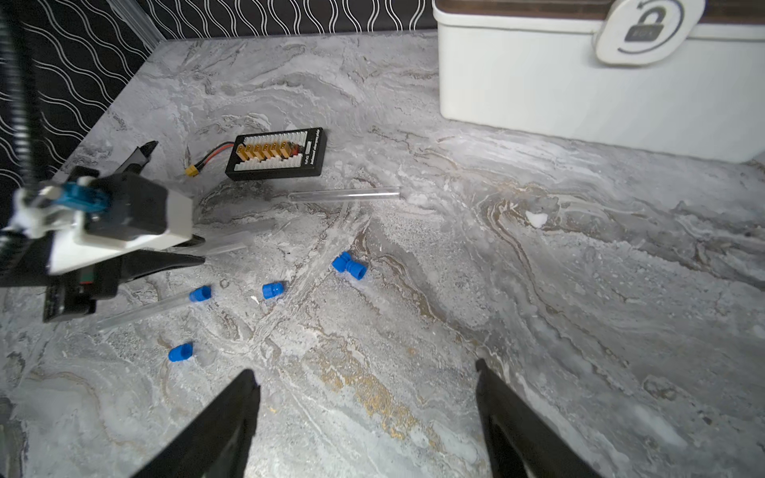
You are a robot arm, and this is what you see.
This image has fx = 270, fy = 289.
Starting at the capped tube at (145, 312) in the picture, which horizontal direction leads away from the single stopper at (273, 289), right or left? Answer: Left
If the single stopper at (273, 289) were stacked directly on top of the capped tube at (145, 312), which way would the single stopper at (273, 289) have to shift sideways in the image: right or left? Answer: Left
